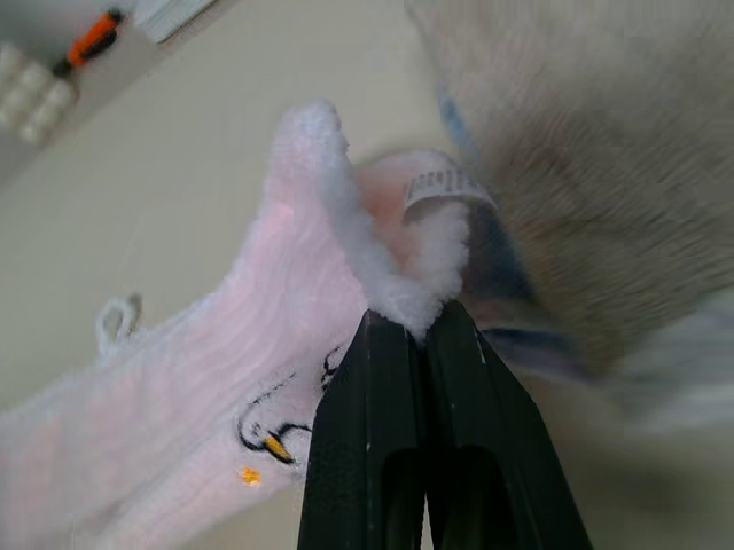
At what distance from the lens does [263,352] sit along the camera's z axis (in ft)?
0.486

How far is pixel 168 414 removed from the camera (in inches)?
7.04

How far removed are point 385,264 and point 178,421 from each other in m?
0.129

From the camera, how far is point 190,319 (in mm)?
192

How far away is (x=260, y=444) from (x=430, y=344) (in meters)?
0.072

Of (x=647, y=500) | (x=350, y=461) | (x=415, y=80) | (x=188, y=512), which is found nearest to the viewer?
(x=350, y=461)

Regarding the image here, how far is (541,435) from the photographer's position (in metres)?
0.063

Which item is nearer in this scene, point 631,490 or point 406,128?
point 631,490

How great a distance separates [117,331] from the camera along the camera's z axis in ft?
0.833

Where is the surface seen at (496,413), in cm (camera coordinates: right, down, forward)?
(1.9, 1.9, 6.3)

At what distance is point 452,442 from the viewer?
6.1 cm

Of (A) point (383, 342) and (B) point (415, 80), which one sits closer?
(A) point (383, 342)

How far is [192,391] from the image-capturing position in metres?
0.173

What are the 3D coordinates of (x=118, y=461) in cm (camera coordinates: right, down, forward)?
(-10.1, 7.7, 18.7)

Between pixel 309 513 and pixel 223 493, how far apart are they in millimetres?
94

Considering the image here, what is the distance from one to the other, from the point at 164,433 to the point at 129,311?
4.22 inches

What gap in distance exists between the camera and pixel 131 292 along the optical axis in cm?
26.4

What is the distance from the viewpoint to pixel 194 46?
1.228 feet

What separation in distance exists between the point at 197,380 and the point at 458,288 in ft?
0.412

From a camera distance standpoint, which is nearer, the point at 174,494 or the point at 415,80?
the point at 174,494

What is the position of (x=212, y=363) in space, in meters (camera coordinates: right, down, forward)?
(-0.056, 0.033, 0.170)

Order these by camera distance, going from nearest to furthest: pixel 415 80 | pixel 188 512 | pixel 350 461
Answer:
1. pixel 350 461
2. pixel 188 512
3. pixel 415 80

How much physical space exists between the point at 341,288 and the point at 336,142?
3.5cm
